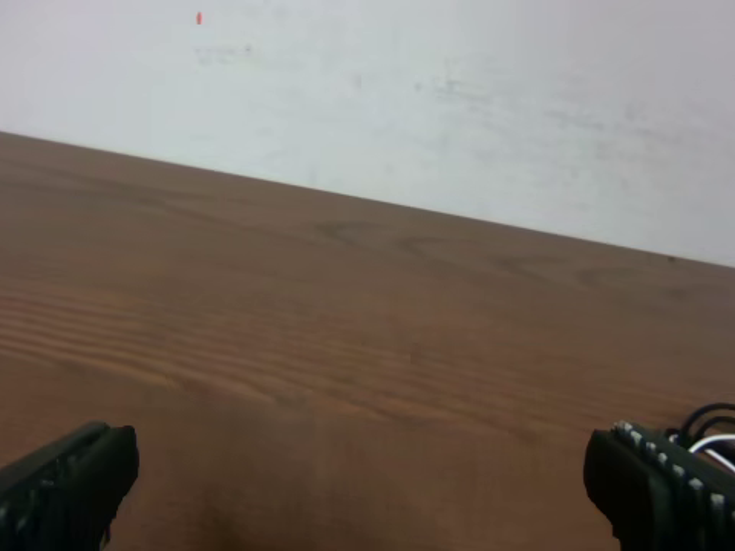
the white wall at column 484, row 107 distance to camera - 22.1 inches.
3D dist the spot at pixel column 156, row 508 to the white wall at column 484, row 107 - 19.6 inches.
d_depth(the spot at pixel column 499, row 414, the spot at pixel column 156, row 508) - 4.0 inches.
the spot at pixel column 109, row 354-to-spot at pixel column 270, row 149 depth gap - 10.4 inches.
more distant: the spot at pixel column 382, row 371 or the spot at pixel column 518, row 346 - The spot at pixel column 518, row 346.
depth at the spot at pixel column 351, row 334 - 15.4 inches.
